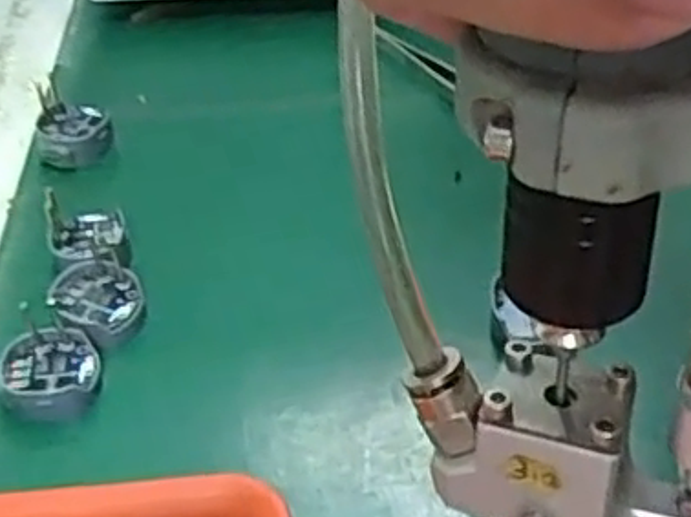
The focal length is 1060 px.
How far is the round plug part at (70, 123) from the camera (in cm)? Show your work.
Opposite edges: (53, 72), (54, 169)
True size ~ 3.6 cm
Size in the image = sqrt((54 - 53)**2 + (169 - 72)**2) = 97 px
Distance from the camera = focal length * true size / size in the image = 1060 * 3.6 / 97 = 39.3 cm
